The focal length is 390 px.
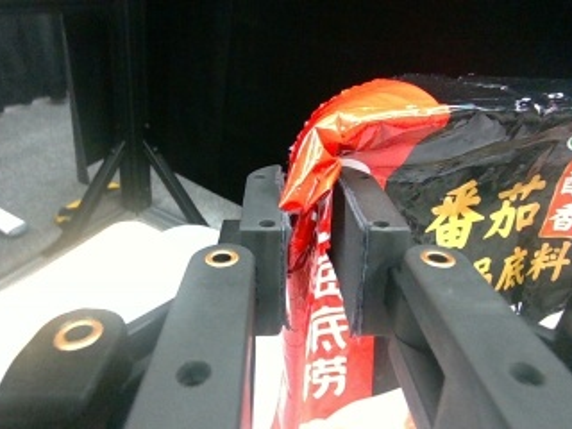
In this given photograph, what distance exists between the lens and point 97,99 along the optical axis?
118.6 cm

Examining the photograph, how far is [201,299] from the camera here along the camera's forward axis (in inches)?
2.56

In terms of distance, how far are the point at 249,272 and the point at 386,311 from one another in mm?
32

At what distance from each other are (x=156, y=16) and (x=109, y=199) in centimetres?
69.5

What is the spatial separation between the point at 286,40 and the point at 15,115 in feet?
5.41

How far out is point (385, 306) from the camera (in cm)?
8.3

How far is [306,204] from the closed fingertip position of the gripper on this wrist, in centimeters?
1.8

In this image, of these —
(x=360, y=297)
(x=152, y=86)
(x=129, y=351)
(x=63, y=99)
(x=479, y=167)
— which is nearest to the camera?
(x=129, y=351)

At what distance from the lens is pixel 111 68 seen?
1.16 metres

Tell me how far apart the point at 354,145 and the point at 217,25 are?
3.784 feet

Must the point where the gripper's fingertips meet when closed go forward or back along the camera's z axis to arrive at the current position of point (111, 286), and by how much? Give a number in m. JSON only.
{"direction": "forward", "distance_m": 0.243}

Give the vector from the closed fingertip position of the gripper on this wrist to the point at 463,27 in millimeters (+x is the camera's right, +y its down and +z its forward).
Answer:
(384, -420, 741)

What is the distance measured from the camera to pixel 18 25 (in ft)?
6.01

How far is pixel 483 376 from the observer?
0.160ft

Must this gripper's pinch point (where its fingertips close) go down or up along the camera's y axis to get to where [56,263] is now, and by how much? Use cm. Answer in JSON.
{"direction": "down", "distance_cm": 4.1}

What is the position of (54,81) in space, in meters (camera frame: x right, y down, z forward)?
(-1.266, -0.729, 2.088)

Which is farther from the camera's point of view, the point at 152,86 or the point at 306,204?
the point at 152,86

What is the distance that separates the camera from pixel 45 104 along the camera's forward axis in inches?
82.96

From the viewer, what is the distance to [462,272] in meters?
0.07

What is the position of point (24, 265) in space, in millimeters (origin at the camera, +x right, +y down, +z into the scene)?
(-800, 156, 1167)

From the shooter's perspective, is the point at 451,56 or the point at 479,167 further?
the point at 451,56

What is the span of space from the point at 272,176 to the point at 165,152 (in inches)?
54.06

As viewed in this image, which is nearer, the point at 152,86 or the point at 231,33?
the point at 231,33

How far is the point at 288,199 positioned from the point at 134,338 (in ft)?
0.15

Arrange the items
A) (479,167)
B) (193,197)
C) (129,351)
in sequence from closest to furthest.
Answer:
(129,351) → (479,167) → (193,197)

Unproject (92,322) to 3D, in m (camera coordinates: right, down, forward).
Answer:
(-0.031, 0.017, 0.061)

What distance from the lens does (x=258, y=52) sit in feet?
3.58
